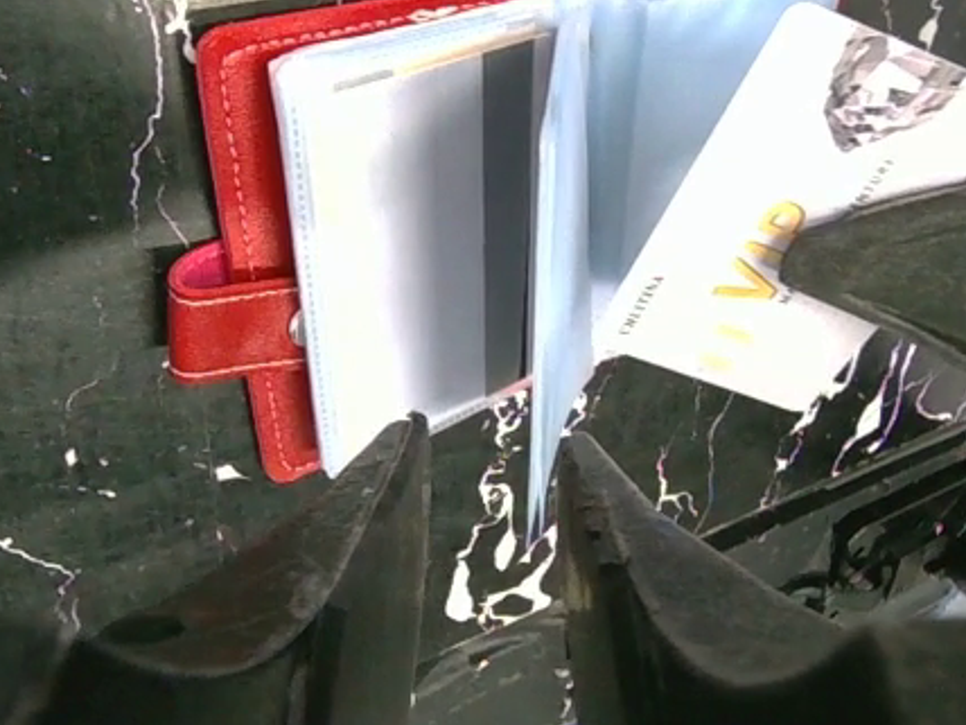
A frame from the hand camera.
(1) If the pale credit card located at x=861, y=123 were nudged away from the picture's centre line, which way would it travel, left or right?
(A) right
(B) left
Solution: A
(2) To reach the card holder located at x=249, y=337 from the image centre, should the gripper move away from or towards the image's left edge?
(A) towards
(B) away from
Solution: A
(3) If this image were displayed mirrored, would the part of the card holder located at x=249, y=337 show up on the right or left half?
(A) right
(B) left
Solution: A
